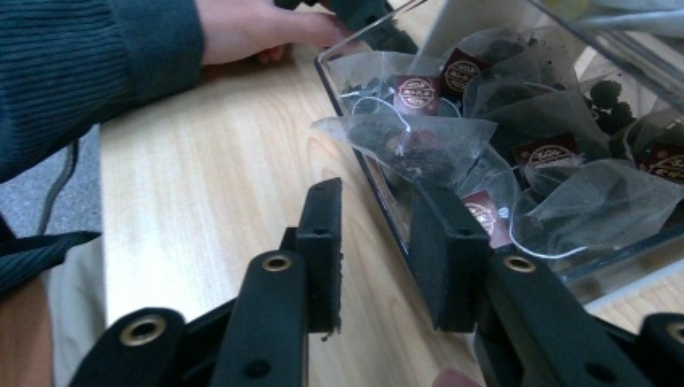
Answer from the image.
Question: What's the distance to the surface at (x=234, y=45) from the camera position, in m?
Answer: 0.232 m.

Question: Are the camera and the tea bag at (x=407, y=145) less than 0.2 m apart?
Answer: Yes.

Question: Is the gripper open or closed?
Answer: It is open.

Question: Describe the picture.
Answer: A black gripper reaches toward a clear container of mesh tea bags on a light wooden surface, with a person's sleeved arm and hand at the upper left.

Question: Estimate how far from the lens the surface at (x=544, y=291) is. In m, please.
Answer: 0.062 m.

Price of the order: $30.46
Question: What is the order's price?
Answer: $30.46

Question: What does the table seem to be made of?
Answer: The table seems to be made of light-coloured wood or a wood-look laminate.

